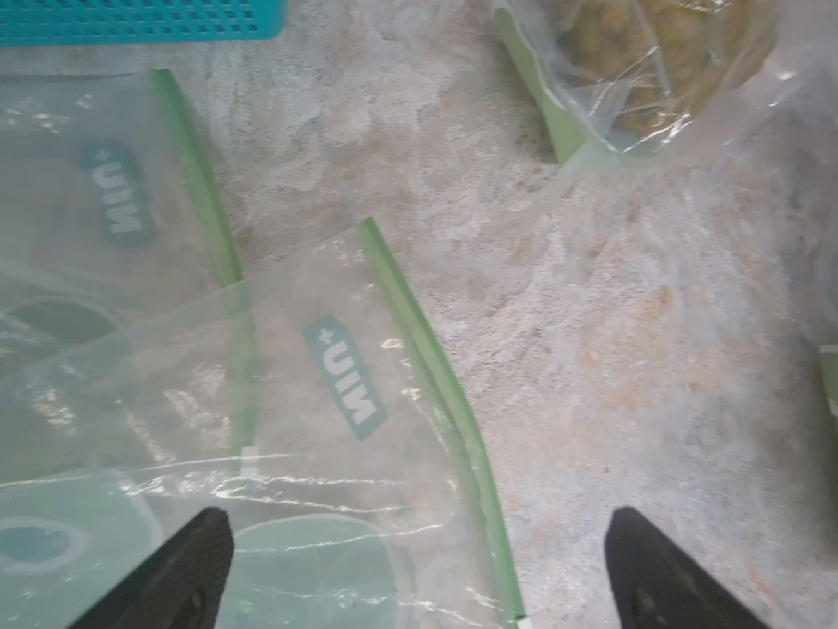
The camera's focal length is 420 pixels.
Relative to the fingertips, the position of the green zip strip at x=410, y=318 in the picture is higher.
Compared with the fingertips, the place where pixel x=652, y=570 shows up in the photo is lower.
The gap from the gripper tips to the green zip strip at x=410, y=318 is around 17.3 cm.
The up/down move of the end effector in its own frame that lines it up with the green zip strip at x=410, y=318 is 5.2 cm down.
